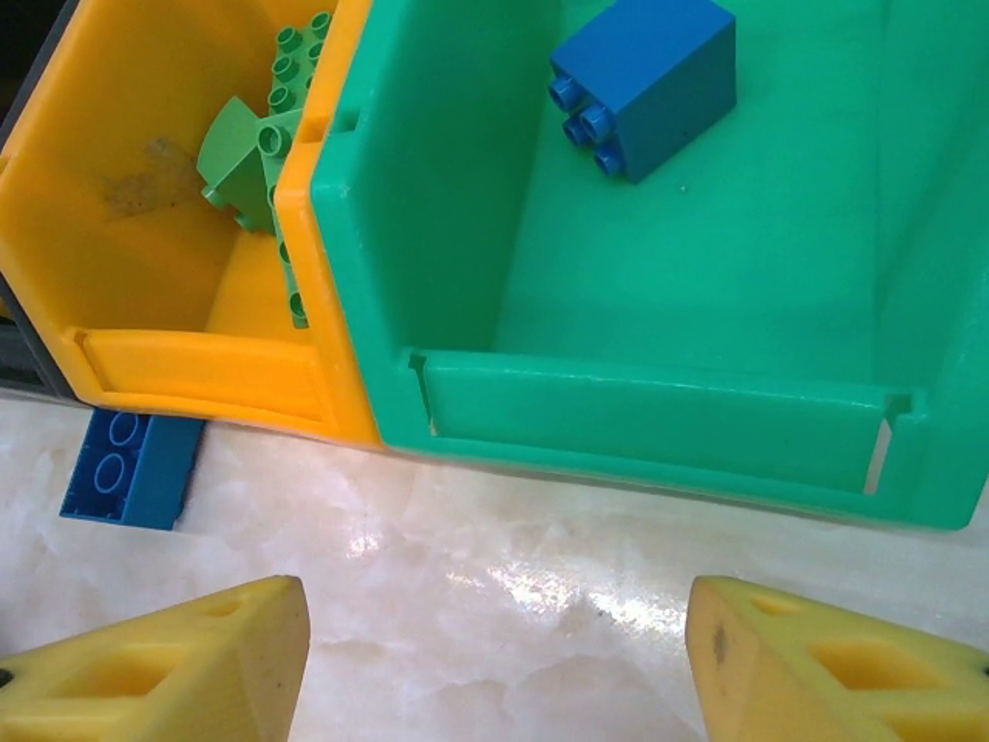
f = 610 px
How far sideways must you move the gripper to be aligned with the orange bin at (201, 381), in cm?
left 8.4 cm
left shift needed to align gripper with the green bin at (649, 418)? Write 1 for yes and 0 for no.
0
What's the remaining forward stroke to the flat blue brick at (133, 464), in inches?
3.9 in
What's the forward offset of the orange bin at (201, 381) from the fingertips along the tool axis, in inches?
3.4 in
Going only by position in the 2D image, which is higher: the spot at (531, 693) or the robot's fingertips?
the robot's fingertips
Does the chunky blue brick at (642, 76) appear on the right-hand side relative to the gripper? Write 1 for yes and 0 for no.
1
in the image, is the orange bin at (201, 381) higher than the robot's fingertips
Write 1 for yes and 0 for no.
1
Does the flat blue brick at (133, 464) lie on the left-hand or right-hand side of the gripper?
left
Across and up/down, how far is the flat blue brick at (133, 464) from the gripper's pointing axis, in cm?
left 12.0 cm, down 4.1 cm
